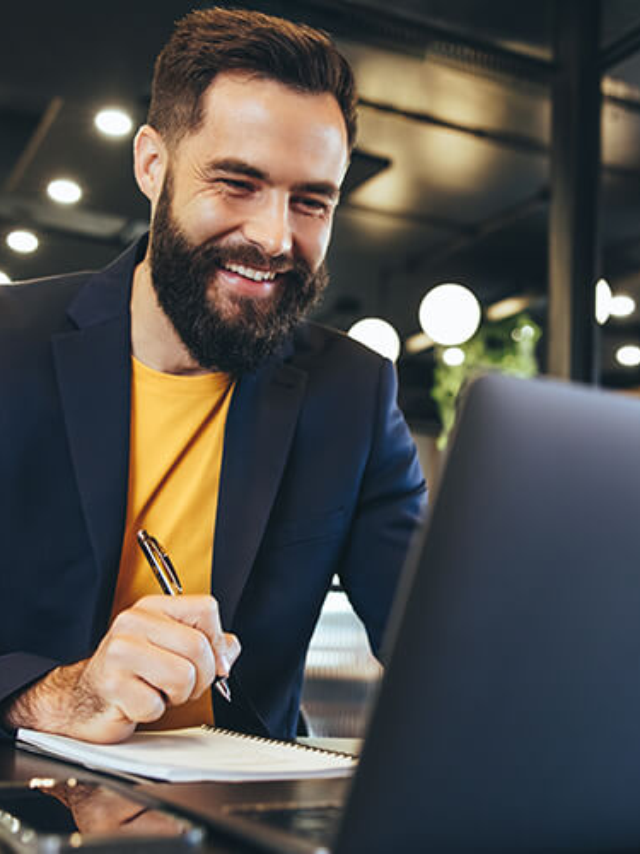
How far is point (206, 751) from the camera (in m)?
0.808
